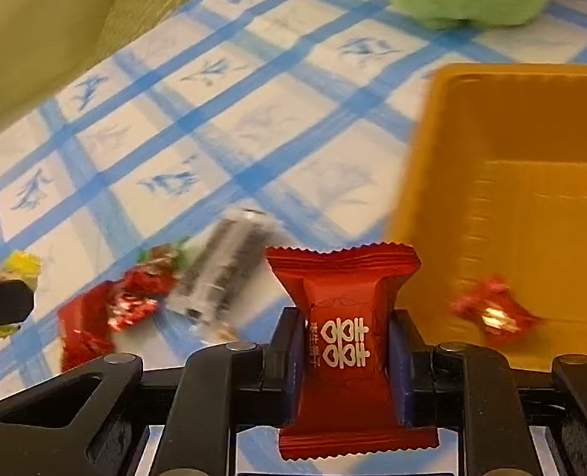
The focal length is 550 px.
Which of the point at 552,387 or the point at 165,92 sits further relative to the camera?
the point at 165,92

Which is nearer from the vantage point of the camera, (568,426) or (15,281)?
(568,426)

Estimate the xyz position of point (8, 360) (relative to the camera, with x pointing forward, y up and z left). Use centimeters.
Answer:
(38.1, -9.8, 22.0)

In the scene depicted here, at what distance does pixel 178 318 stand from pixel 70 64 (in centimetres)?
118.2

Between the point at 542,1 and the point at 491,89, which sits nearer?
the point at 491,89

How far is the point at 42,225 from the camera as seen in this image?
1.547ft

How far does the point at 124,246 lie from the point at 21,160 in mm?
232

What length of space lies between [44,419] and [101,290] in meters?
0.30

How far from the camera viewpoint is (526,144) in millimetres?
348

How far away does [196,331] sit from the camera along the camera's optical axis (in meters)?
0.35

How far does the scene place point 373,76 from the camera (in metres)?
0.47

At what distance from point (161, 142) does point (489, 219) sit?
0.998 feet

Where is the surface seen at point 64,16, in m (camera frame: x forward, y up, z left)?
(1.240, 0.543, 0.591)

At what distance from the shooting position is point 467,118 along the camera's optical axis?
1.147 feet

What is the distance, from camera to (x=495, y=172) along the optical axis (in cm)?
35.9

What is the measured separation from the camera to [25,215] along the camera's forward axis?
48.8 cm

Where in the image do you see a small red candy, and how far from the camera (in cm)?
(494, 314), 28.0 cm

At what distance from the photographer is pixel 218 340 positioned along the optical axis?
341 mm

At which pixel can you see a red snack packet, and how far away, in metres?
(346,344), 0.135 metres
